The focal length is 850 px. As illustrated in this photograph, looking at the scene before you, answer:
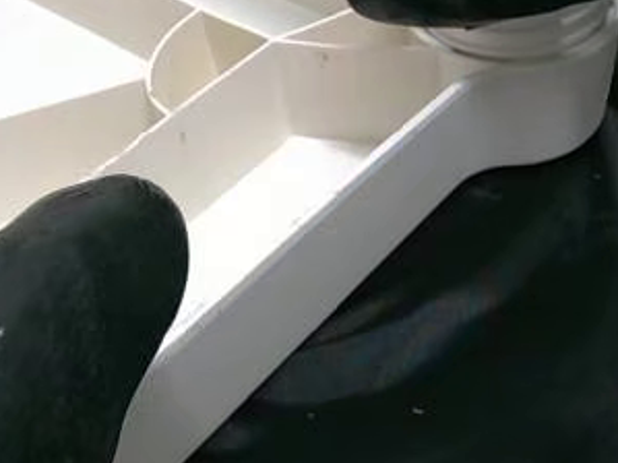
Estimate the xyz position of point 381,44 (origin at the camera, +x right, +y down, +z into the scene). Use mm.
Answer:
(19, -50, 225)

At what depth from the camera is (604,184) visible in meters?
0.24

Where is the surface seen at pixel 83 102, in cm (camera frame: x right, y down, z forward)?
(-6.0, -3.4, 22.5)

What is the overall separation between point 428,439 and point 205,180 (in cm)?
8.7

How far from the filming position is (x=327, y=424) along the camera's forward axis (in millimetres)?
200

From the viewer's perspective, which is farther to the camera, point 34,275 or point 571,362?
point 571,362

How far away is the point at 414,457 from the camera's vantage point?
19.3 centimetres

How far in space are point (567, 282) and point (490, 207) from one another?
1.20 inches

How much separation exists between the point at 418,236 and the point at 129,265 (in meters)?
0.16

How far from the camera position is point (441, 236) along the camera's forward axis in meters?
0.23

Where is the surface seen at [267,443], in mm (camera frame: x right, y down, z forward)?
(-9, 48, 199)

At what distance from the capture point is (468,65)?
213 mm

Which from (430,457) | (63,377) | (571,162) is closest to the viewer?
(63,377)

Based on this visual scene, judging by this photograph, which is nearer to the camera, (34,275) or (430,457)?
(34,275)

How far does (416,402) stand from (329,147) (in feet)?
0.26

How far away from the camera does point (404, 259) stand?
22.7 centimetres

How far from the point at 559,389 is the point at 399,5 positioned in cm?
9.7

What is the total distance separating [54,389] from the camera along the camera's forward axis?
6.8 centimetres

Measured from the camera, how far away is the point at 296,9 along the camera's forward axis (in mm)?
288

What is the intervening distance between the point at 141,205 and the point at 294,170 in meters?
0.15

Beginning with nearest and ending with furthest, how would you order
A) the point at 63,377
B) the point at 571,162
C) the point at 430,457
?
the point at 63,377, the point at 430,457, the point at 571,162

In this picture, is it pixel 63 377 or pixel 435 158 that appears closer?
pixel 63 377

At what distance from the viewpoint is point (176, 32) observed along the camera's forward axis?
0.24 metres
